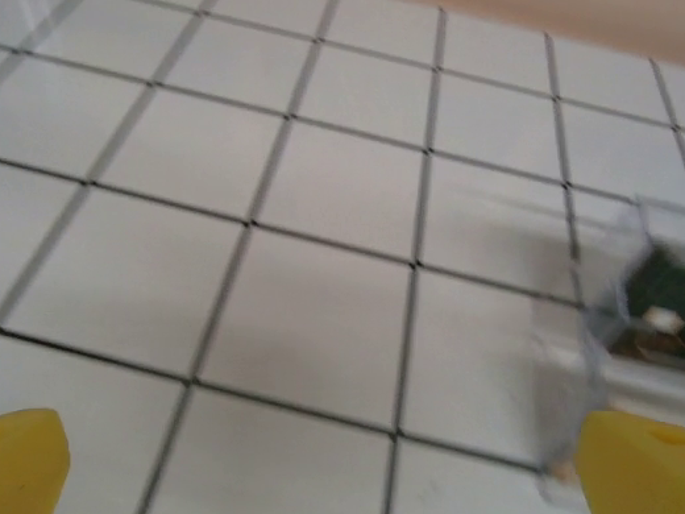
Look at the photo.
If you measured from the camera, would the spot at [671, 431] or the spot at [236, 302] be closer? spot at [671, 431]
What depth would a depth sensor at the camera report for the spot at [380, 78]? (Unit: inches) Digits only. 16.0
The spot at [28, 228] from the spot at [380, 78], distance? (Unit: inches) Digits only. 10.6
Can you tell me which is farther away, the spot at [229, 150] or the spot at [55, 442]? spot at [229, 150]
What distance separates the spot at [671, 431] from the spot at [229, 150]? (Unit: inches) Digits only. 11.6
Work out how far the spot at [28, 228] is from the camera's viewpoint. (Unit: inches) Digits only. 10.9
